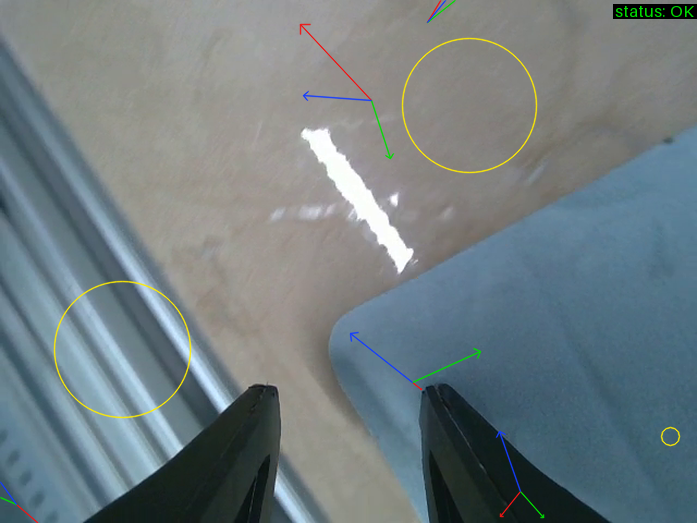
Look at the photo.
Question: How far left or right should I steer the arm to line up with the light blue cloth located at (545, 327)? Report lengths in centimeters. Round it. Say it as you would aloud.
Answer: right four centimetres

